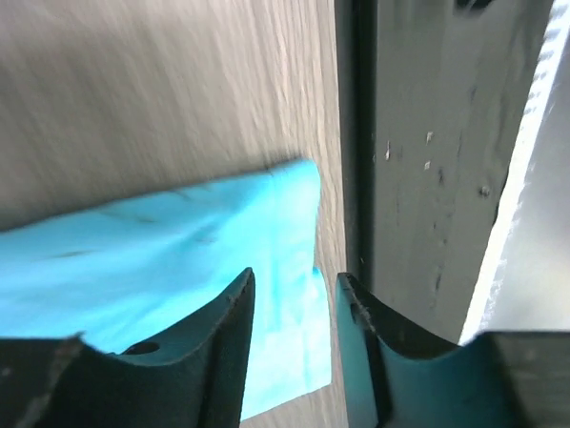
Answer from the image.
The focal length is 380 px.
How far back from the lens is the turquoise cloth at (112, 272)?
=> 16.8 cm
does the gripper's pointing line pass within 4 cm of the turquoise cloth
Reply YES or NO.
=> NO
